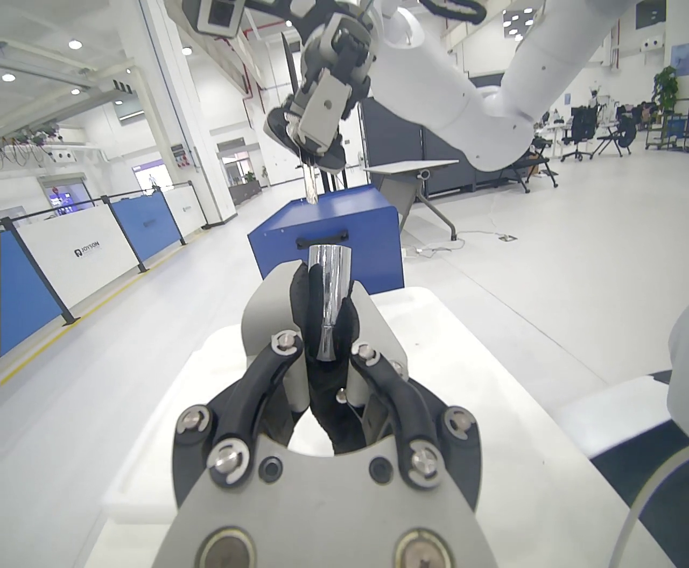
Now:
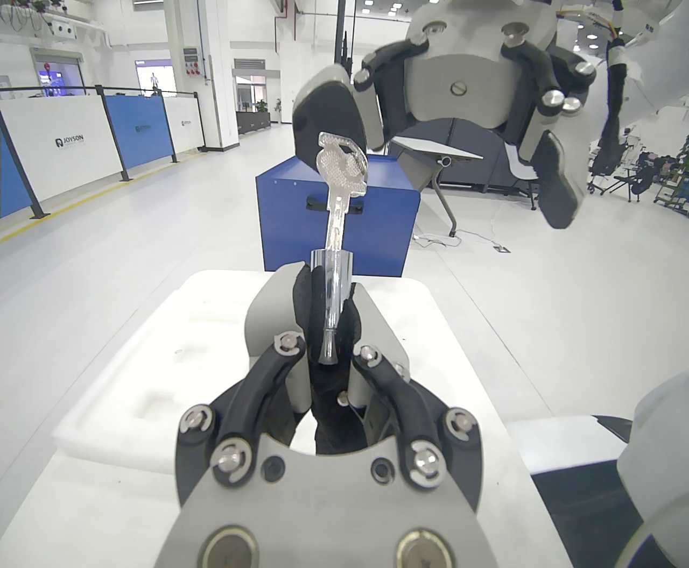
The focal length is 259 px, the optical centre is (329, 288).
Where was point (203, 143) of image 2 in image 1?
[205, 221]
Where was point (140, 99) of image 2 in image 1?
[142, 198]
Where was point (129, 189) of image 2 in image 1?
[147, 278]
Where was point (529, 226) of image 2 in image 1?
[528, 208]
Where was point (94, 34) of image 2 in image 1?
[91, 154]
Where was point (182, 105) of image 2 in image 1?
[180, 194]
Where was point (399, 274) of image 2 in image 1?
[401, 285]
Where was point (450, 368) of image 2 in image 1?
[469, 359]
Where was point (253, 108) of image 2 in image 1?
[243, 181]
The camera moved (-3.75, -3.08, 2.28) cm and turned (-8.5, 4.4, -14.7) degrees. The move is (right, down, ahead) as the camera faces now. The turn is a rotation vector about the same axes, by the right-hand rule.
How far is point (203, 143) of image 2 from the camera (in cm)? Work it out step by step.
Same point in image 1: (205, 221)
Lens distortion: small
Without the rotation = (205, 221) rotated by (8.5, -4.4, 14.7) degrees = (200, 139)
Disparity in y = 139 - 143 = -4 px, too small to triangulate
Depth ≈ 555.3 cm
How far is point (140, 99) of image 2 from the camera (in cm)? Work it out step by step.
Same point in image 1: (142, 198)
Lens distortion: too large to triangulate
Depth ≈ 366.8 cm
